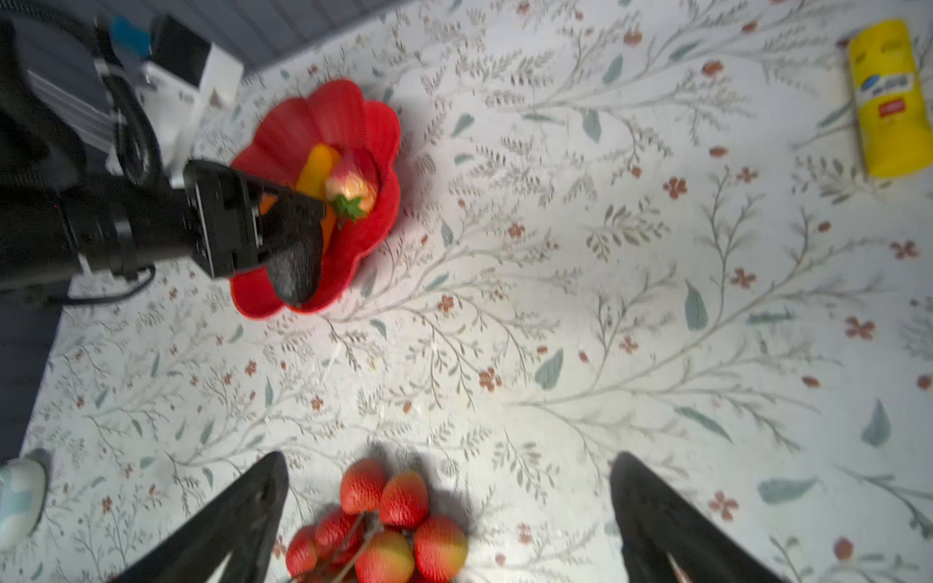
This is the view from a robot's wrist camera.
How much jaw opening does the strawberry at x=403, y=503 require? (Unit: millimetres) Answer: Measured across, the strawberry at x=403, y=503 comes to 36 mm.
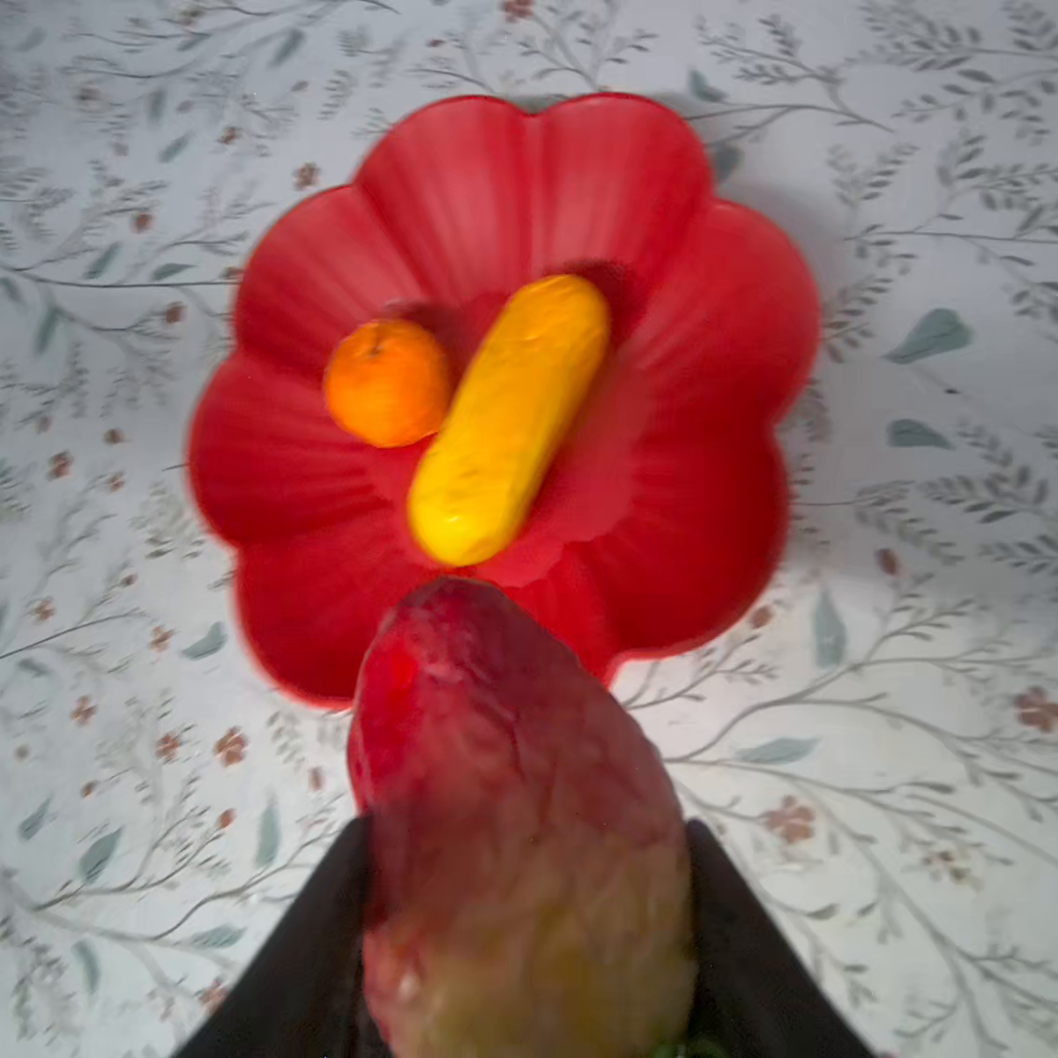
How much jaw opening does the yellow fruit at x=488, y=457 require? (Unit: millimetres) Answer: Measured across, the yellow fruit at x=488, y=457 comes to 44 mm.
